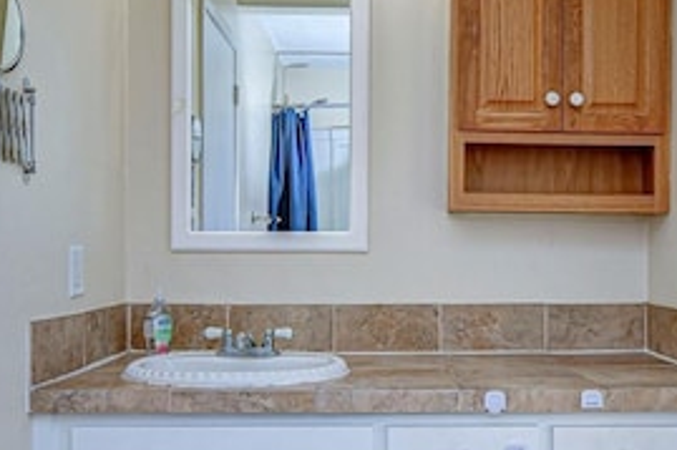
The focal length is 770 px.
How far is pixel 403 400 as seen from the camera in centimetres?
172

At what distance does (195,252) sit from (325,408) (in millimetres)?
784

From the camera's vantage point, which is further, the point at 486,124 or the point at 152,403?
the point at 486,124

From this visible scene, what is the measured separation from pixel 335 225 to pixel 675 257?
37.7 inches

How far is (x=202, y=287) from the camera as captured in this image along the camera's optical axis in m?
2.32

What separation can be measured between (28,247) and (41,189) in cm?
13

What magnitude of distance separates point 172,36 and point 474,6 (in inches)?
34.6

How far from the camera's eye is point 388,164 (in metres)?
2.28

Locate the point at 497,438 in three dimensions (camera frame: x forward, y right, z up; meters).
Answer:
(1.71, 0.36, -0.48)

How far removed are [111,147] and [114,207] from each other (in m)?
0.17

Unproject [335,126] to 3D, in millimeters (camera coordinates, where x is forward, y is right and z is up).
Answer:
(2271, 2, 286)

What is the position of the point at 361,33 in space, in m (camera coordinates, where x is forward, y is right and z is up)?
(2.25, 0.07, 0.55)

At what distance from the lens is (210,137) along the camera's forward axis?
2321 millimetres

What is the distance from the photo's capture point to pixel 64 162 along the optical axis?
1.92 metres

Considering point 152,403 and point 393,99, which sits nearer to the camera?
point 152,403

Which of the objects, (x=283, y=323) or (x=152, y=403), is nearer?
(x=152, y=403)

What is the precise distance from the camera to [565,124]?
6.80 ft

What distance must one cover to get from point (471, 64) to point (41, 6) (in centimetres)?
106

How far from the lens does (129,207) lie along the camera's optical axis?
7.68ft

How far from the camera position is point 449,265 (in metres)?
2.27

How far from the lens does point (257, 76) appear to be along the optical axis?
2.29m
